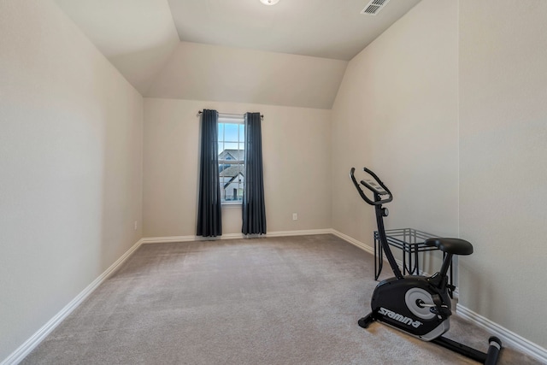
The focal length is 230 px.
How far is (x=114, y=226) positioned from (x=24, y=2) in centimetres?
207

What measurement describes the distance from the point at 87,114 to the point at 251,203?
2475mm

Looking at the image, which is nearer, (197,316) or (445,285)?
(445,285)

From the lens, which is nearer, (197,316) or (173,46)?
(197,316)

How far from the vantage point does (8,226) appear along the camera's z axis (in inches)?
51.4

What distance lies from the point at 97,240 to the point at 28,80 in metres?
1.48

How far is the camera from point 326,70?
374 cm

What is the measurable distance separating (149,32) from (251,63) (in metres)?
1.42

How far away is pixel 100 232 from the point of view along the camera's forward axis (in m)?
2.36

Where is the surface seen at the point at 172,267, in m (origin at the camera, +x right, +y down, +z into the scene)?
(-1.19, 1.00, 2.74)

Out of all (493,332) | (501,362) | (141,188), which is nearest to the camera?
(501,362)

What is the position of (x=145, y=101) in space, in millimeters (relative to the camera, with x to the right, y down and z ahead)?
(-2022, -1285, 3684)

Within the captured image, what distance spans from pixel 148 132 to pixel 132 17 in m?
1.83

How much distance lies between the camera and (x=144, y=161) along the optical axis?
3.69 m

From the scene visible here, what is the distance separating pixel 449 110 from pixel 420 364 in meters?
1.99

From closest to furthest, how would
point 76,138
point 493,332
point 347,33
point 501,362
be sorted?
point 501,362 < point 493,332 < point 76,138 < point 347,33

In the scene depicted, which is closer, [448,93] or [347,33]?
[448,93]

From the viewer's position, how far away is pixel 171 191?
379 cm

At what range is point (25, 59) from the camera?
4.62ft

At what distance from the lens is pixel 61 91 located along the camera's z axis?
174 centimetres

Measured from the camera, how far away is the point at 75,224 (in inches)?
76.0

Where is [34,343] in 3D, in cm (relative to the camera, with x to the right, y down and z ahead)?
(-148, 99, 144)

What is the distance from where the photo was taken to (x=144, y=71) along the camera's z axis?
3.05 meters
